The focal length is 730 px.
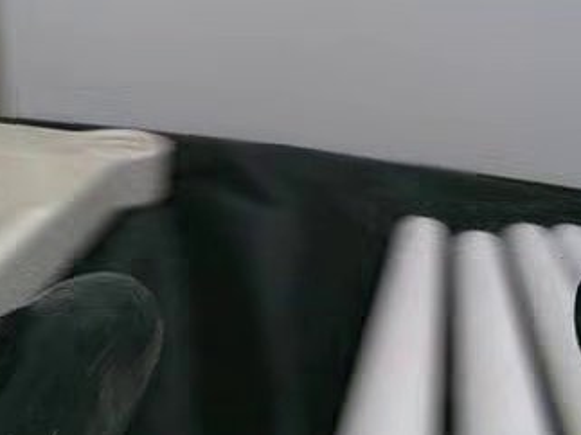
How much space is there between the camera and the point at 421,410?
10.06 inches

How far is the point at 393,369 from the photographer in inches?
11.11

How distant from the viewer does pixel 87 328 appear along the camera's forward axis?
80 mm

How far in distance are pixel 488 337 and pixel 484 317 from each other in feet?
0.056

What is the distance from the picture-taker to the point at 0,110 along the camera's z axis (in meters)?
0.571

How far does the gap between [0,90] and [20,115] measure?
0.024m

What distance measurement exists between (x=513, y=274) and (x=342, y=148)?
0.686 feet

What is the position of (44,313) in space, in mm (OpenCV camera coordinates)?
(-27, 10, 80)

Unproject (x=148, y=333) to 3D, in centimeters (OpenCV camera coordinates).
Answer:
(-1.9, 1.5, 9.7)

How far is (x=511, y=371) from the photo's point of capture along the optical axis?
28.1cm

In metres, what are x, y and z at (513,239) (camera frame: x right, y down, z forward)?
(0.135, 0.014, 0.436)

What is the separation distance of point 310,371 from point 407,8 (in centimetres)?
31.8

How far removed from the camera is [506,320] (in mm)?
320

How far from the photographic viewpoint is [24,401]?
2.59 inches

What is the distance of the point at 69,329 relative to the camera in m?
0.078

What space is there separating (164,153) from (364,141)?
0.147 metres

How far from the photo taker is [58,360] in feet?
0.238
